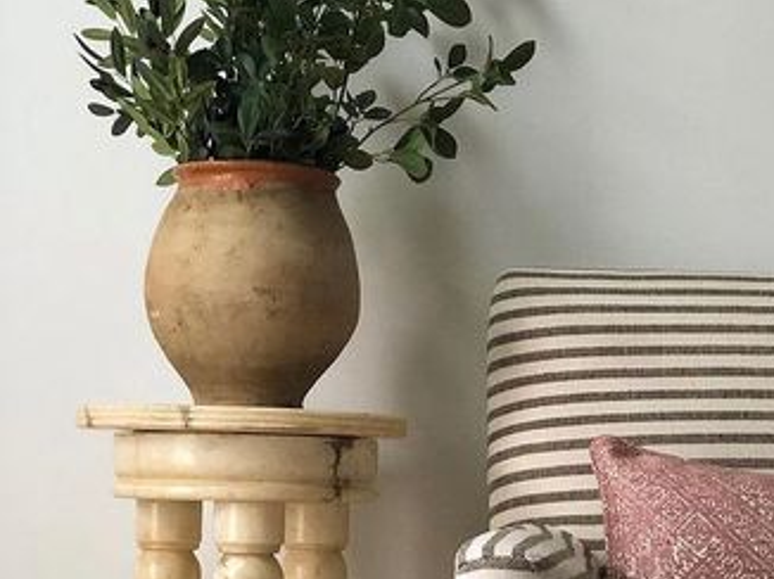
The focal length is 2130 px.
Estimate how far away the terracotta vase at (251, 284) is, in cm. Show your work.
Edges: (251, 161), (251, 406)
Real span ≈ 25.7 cm
Span in pixels = 406 - 161 = 245 px
Distance from the camera = focal length · real span / span in pixels = 2130 · 25.7 / 245 = 223.4 cm
